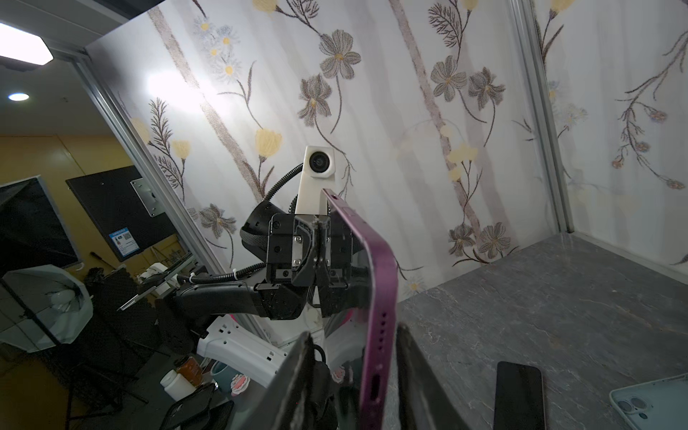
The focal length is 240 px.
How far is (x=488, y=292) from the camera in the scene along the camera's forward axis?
646 mm

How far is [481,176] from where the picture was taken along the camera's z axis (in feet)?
2.36

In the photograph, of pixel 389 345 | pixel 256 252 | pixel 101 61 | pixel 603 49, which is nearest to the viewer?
pixel 389 345

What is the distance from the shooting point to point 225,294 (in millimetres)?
379

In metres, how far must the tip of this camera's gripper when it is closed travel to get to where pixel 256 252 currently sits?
0.28

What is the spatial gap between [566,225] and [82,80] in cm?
135.7

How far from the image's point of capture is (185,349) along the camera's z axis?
413 mm

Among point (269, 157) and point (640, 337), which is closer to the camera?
point (640, 337)

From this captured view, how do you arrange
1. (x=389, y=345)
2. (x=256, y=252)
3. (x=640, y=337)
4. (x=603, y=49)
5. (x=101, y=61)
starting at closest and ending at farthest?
(x=389, y=345) → (x=256, y=252) → (x=640, y=337) → (x=603, y=49) → (x=101, y=61)

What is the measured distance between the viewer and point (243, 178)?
692 millimetres

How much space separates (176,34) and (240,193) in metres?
0.39

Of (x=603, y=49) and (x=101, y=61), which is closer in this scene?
(x=603, y=49)

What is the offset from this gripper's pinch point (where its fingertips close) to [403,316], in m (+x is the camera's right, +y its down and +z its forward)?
(0.145, 0.248, 0.606)

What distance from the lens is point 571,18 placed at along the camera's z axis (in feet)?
1.70

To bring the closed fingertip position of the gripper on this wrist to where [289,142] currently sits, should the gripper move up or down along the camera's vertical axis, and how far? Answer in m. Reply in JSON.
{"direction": "up", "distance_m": 0.216}

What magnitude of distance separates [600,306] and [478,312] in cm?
22.7

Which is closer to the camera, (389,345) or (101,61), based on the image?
(389,345)

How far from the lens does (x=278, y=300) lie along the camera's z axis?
346mm

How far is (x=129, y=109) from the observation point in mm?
635

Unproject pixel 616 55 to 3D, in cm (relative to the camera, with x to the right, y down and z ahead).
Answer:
(51.0, -27.5, 47.0)

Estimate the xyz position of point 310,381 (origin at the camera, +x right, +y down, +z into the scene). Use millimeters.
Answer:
(-17, 66, 98)

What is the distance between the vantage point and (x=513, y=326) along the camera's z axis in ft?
1.77

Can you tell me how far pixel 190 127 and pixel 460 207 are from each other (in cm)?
79.7

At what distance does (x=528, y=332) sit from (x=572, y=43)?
0.60 m

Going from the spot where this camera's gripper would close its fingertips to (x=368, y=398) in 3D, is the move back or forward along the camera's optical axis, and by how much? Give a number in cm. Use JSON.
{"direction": "back", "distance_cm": 2.3}

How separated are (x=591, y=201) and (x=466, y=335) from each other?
47.6 centimetres

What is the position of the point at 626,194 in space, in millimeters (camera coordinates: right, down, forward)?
(622, -24, 553)
